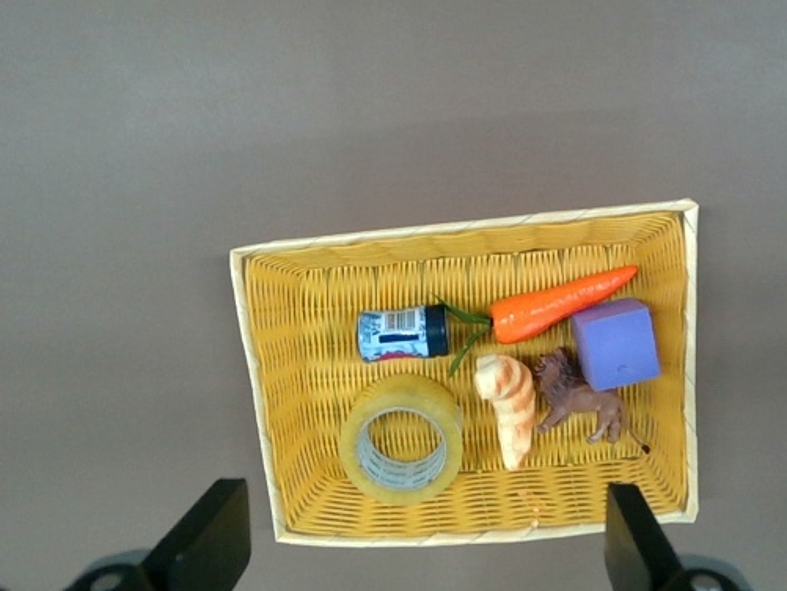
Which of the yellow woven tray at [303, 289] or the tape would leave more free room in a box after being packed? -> the tape
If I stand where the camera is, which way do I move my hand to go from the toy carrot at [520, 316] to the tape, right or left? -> left
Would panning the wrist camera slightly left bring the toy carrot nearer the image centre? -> no
